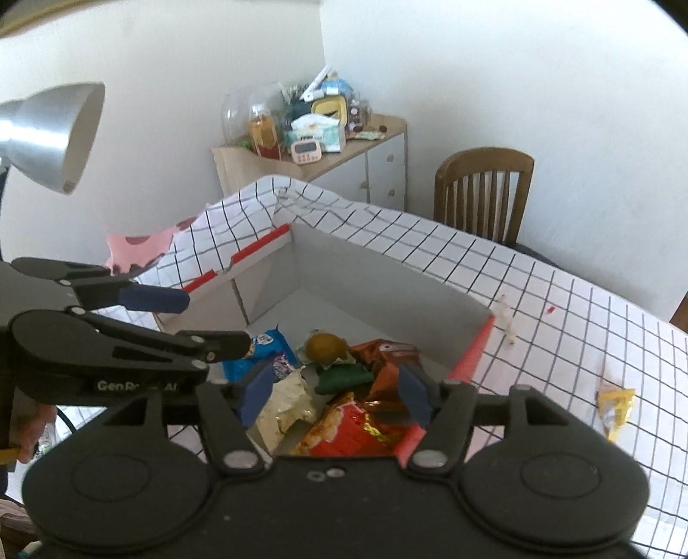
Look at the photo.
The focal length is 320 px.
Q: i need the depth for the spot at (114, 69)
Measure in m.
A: roughly 0.494 meters
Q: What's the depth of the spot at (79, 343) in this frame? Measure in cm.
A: roughly 8.7 centimeters
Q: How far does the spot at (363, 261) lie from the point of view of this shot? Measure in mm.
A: roughly 358 millimeters
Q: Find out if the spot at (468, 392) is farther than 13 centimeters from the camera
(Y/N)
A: N
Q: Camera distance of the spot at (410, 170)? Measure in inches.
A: roughly 46.7 inches
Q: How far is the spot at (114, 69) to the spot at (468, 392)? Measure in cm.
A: roughly 93.0 centimeters
